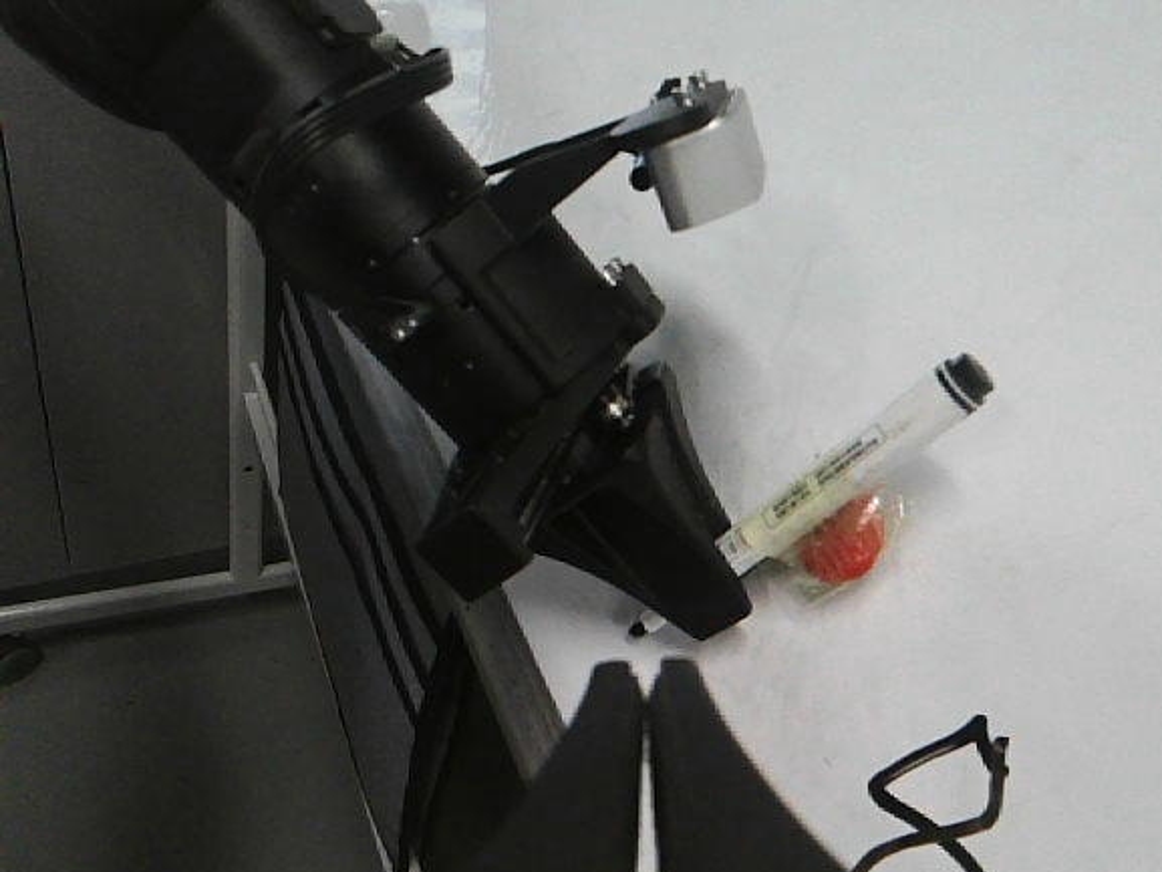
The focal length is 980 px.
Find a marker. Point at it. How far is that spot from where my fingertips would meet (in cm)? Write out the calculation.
Where the fingertips would meet: at (658, 730), depth ~ 11.7 cm
Marker: at (951, 393), depth ~ 26.6 cm
Forward = object depth - fingertip depth = 26.6 - 11.7 = 14.9 cm
Right of the fingertips ~ 8.0 cm
Down from the fingertips ~ -5.0 cm
Straight-line distance = sqrt(forward**2 + right**2 + down**2) = sqrt(14.9**2 + 8.0**2 + (-5.0)**2) = 17.6 cm
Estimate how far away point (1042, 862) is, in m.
0.243
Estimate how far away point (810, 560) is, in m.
0.295
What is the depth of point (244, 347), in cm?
95.8
